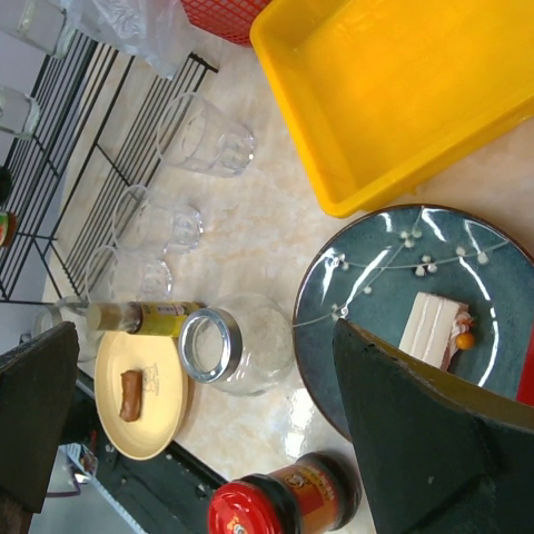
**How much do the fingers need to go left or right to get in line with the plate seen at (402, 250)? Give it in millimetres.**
right: 164 mm

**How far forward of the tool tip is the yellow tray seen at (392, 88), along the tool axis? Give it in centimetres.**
31.4 cm

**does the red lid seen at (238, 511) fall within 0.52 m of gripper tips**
yep

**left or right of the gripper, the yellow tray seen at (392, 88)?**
right

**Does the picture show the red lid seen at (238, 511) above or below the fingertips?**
below

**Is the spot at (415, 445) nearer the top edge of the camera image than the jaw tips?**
nope

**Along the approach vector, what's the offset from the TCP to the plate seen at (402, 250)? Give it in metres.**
0.174 m

